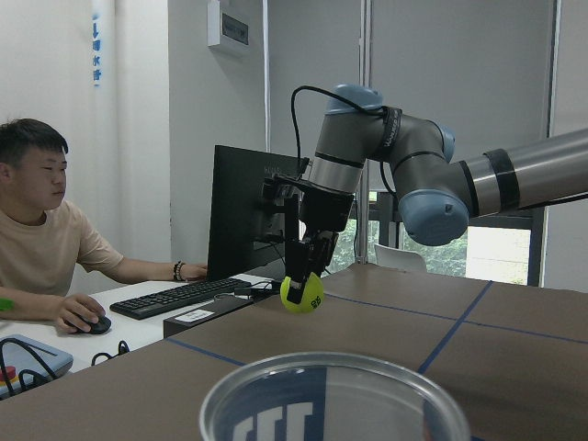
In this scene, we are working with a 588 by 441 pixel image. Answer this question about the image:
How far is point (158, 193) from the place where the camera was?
90.70 inches

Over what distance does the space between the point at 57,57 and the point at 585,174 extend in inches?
105.04

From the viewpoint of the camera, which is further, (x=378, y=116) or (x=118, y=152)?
(x=118, y=152)

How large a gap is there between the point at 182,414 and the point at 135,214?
206.9cm

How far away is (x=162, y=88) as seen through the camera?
2.236m

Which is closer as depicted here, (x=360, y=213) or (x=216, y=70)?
(x=360, y=213)

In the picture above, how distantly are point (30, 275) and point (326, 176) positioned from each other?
42.75 inches

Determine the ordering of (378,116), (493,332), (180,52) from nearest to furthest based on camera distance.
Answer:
1. (378,116)
2. (493,332)
3. (180,52)

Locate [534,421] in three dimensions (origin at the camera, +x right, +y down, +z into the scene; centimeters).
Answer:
(27.6, 22.9, 48.7)

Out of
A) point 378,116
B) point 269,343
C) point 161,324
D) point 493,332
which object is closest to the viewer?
point 378,116

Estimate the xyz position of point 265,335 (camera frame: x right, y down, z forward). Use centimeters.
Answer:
(-4.9, 19.8, 74.4)

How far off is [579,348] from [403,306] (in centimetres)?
32.3

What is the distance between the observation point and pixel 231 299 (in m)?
1.087

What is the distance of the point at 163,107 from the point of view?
2244mm

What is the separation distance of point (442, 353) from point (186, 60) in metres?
2.140

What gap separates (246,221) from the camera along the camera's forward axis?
1097mm

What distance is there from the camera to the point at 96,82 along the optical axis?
7.490 ft

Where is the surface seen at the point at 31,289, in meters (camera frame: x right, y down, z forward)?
(-0.783, 0.202, 1.270)

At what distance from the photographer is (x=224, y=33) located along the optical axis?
2.493 meters

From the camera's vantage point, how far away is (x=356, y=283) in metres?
1.103

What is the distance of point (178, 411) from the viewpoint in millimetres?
503

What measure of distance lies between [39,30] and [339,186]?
2434 mm

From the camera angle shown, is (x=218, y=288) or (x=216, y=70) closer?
(x=218, y=288)
